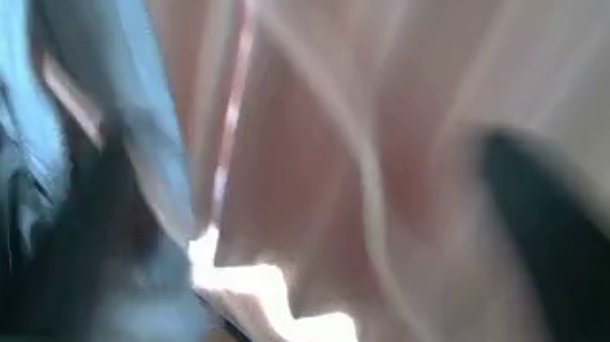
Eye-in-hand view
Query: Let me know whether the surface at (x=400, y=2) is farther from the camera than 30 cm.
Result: yes
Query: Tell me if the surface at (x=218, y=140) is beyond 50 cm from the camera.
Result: yes
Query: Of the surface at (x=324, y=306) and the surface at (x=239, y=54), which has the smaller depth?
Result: the surface at (x=239, y=54)
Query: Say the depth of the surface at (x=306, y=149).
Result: approx. 94.3 cm
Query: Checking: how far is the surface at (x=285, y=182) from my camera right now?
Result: approx. 99.9 cm
